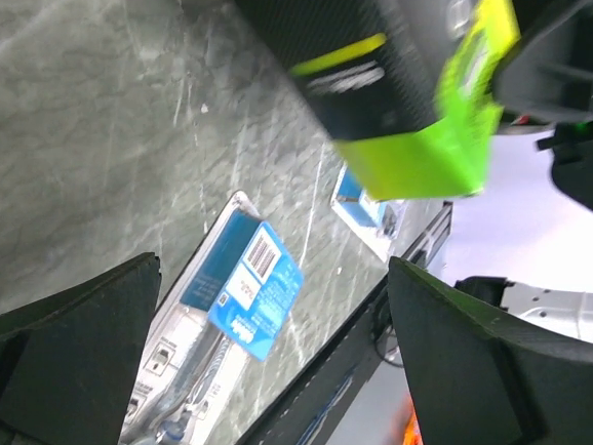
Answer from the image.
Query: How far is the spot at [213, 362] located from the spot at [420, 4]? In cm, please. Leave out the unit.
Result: 23.4
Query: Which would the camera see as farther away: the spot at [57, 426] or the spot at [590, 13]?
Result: spot at [590, 13]
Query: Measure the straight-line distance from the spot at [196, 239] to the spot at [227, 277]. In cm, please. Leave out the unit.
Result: 2.9
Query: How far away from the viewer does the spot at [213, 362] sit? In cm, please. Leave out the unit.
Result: 26.7
